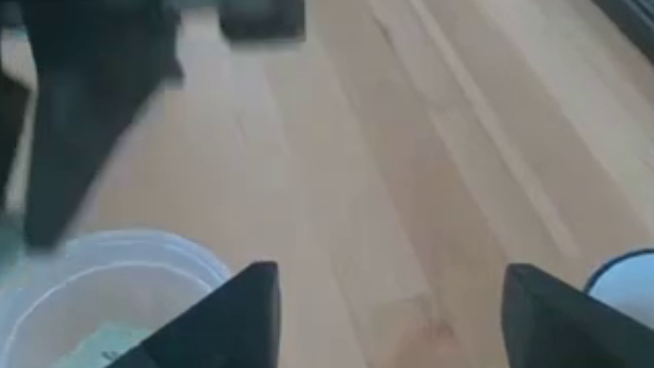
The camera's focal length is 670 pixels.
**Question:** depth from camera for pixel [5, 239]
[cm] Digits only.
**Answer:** 20.7

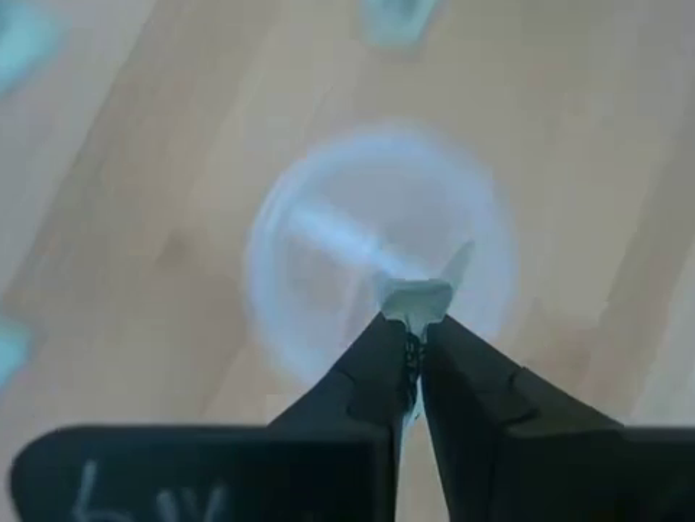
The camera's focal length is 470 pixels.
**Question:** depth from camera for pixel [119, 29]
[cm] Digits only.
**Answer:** 19.8

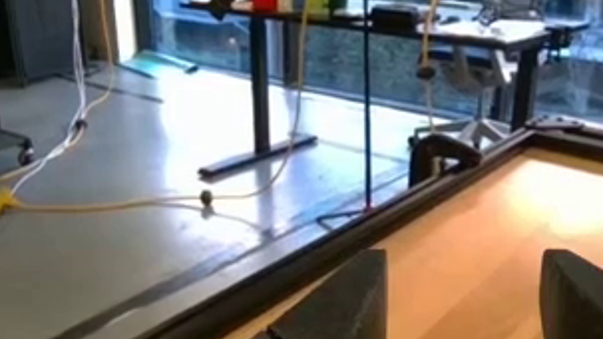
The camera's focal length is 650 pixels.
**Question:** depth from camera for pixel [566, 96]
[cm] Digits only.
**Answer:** 322.3

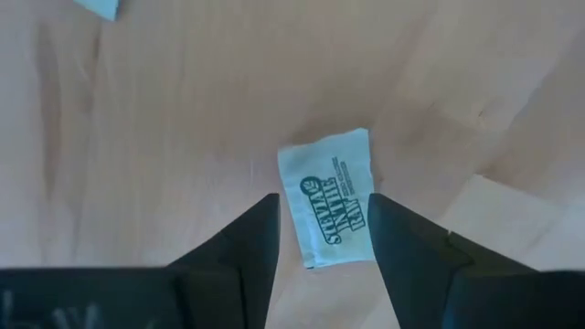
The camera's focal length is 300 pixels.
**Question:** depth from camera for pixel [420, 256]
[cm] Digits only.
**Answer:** 7.2

